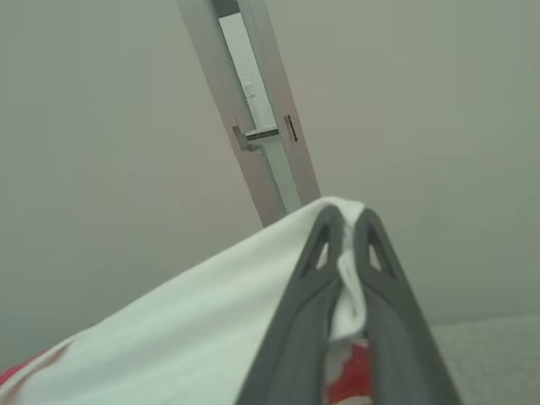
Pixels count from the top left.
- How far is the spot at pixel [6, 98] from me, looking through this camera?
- 23.8 inches.
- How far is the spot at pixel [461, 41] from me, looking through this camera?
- 16.6 inches.
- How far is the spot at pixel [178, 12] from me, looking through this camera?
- 19.4 inches.
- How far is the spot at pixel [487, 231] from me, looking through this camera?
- 20.1 inches.
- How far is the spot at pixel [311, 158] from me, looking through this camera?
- 20.9 inches.
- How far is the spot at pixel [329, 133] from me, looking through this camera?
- 20.1 inches.
